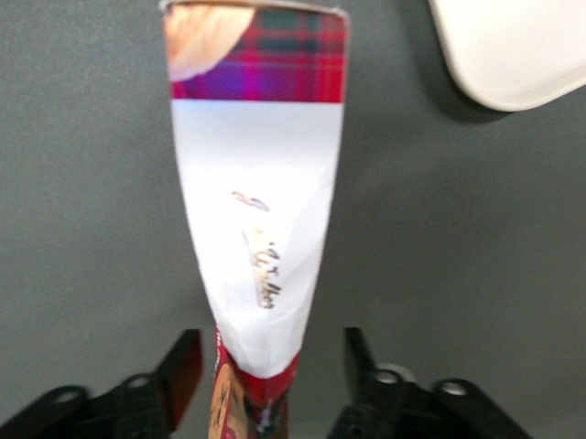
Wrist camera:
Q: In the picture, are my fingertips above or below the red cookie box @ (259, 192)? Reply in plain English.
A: In the picture, the fingertips are below the red cookie box @ (259, 192).
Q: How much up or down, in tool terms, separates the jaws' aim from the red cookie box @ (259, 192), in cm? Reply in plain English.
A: Moving 7.2 cm up aligns it.
